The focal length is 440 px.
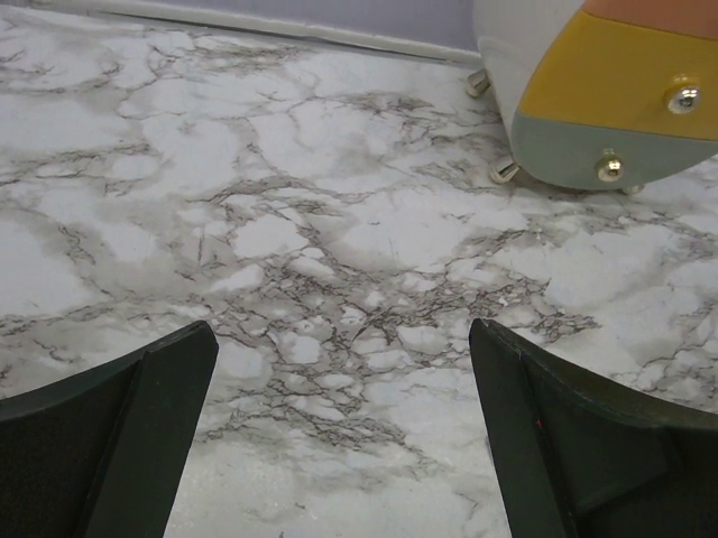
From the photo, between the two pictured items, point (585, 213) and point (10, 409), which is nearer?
point (10, 409)

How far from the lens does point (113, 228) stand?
330 mm

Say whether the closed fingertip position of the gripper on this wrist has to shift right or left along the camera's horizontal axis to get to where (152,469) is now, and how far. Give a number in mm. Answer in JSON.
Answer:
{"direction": "left", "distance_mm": 43}

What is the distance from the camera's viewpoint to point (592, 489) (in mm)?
72

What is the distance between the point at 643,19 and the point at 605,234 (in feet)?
0.68

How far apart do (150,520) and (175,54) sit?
1.479ft

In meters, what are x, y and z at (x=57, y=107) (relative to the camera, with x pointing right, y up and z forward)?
(-0.261, 0.144, 0.372)

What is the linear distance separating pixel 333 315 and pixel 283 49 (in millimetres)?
309

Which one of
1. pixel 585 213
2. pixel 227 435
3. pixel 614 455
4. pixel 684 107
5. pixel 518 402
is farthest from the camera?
pixel 585 213

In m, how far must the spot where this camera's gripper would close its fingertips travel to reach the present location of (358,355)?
0.18

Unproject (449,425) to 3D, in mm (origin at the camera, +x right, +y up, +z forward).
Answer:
(61, -107, 311)

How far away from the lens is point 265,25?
48.1cm

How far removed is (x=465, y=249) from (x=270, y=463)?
0.768 ft

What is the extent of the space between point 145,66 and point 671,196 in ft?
1.86

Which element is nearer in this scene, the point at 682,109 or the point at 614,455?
the point at 614,455

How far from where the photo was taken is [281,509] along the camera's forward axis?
0.27 meters

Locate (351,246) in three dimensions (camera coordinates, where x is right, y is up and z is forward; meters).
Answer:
(-0.010, 0.024, 0.366)

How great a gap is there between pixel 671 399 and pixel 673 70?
0.26 meters

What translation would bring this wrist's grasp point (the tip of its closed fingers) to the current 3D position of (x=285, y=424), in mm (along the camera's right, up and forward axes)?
(-44, -80, 140)

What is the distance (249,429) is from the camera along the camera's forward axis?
0.28 m

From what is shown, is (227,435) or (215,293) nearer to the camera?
(227,435)

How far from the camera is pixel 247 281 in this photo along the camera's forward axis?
33.1 cm

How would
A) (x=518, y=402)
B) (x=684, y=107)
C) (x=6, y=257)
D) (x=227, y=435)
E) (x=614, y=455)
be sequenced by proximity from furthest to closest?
(x=684, y=107) → (x=6, y=257) → (x=227, y=435) → (x=518, y=402) → (x=614, y=455)

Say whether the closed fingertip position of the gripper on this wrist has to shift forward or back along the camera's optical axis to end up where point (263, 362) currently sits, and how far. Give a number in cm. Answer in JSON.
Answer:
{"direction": "forward", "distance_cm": 15.6}

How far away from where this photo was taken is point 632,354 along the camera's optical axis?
0.37 m

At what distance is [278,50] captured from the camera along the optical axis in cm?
46.6

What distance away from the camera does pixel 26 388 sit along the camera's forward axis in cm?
26.8
